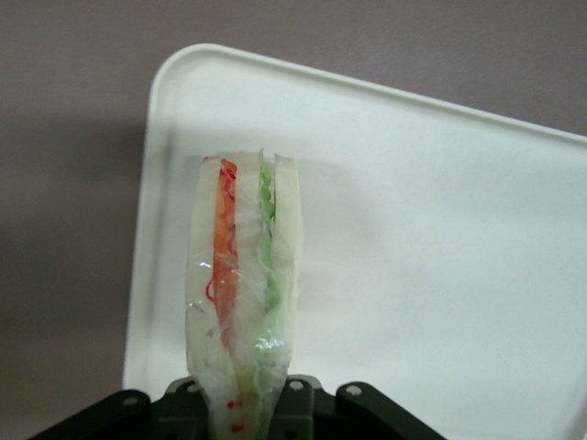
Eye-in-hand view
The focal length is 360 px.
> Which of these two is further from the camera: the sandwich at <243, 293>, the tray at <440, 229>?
Farther: the tray
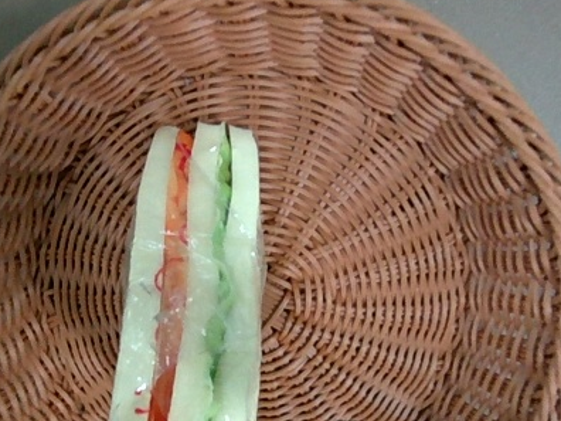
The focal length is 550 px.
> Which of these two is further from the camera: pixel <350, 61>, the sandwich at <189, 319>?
Farther: pixel <350, 61>
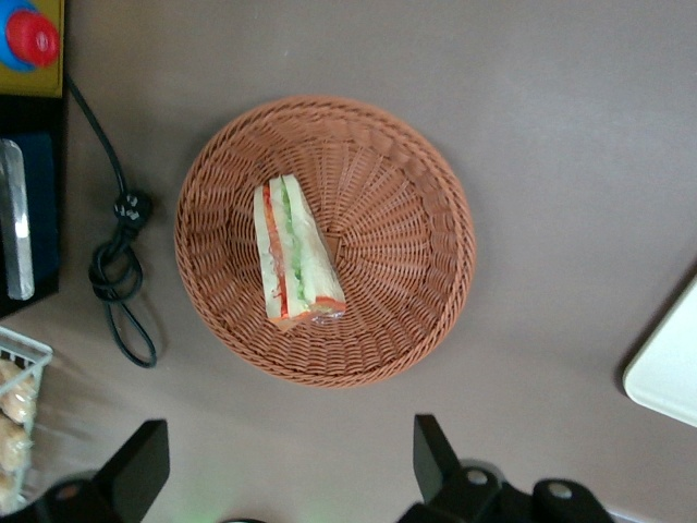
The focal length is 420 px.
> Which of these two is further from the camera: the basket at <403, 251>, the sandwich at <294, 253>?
Farther: the basket
